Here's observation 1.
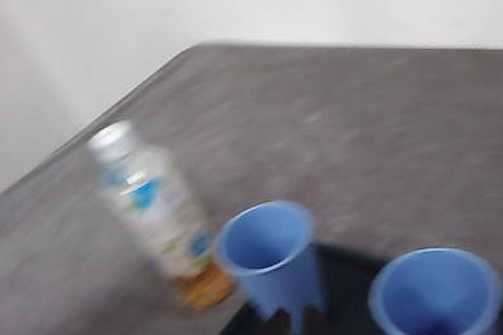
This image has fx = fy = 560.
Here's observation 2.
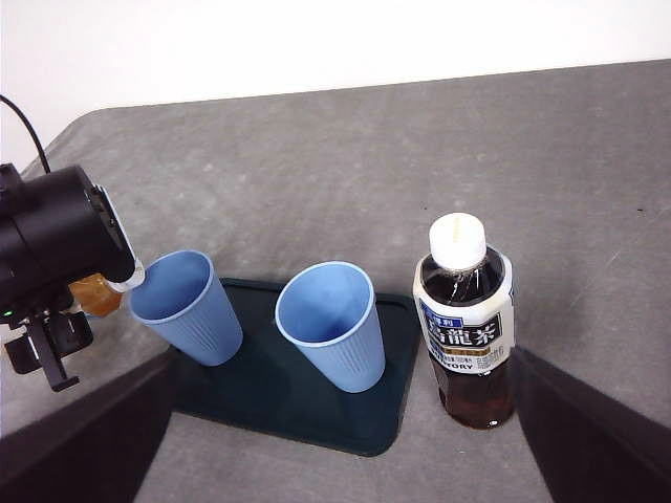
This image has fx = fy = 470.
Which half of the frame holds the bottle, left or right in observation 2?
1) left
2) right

2)

